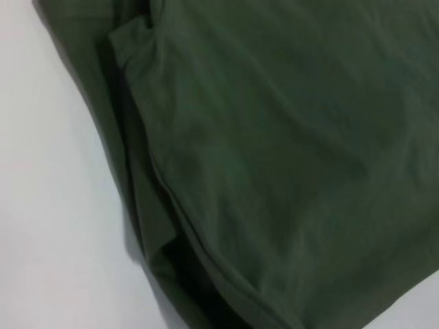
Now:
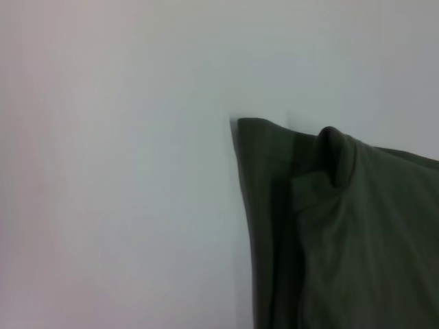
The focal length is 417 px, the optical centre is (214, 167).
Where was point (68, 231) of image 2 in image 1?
out of view
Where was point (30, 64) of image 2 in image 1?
out of view
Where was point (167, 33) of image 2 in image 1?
out of view
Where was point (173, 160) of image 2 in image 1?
out of view
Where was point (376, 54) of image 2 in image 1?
out of view
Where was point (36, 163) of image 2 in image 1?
out of view
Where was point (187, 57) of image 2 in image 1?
out of view
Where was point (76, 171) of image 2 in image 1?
out of view
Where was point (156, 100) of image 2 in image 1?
out of view
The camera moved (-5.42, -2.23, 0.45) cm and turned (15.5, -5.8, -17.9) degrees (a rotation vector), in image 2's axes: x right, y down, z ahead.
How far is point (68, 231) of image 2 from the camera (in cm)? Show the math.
Match in image 1: out of view, so can't triangulate
Depth by eye ≈ 16.4 cm
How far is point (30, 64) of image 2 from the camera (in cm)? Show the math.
Match in image 1: out of view, so can't triangulate
Depth by eye ≈ 17.5 cm
